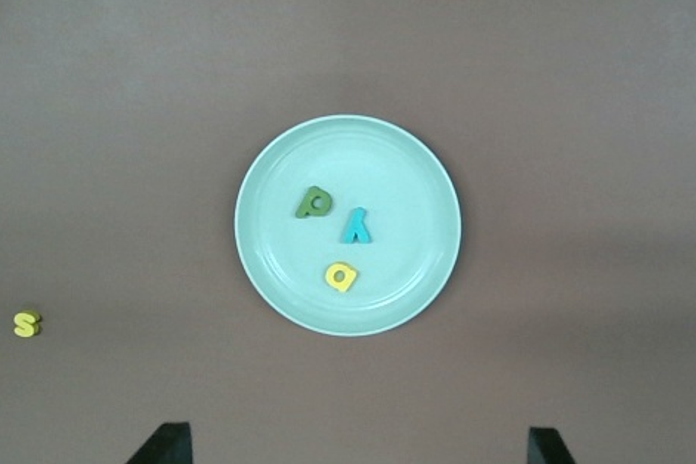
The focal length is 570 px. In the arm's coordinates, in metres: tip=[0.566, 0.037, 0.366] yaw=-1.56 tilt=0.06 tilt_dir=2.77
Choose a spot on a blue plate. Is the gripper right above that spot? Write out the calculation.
Blue plate: at (364, 161)
Going straight down, the gripper lands at: (395, 229)
Offset right in the picture ≈ -0.027 m
Offset up in the picture ≈ 0.061 m
Picture right, in the arm's axes = (cos(yaw), sin(yaw)) = (cos(-1.56), sin(-1.56)) = (0.011, -1.000)
Picture up, in the arm's axes = (-sin(yaw), cos(yaw)) = (1.000, 0.011)
Move = offset right × picture right + offset up × picture up = -0.027 × (0.011, -1.000) + 0.061 × (1.000, 0.011) = (0.061, 0.028) m
Goal = tip + move = (0.566, 0.037) + (0.061, 0.028) = (0.627, 0.065) m
Length of the move = √(0.061² + 0.028²) = 0.067 m
Lined up (within 0.02 m)? 0.067 ≥ 0.02, so no
